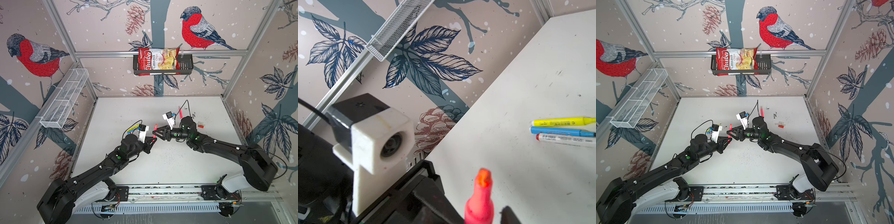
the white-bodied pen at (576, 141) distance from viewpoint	10.8 inches
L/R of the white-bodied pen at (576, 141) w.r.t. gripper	Right
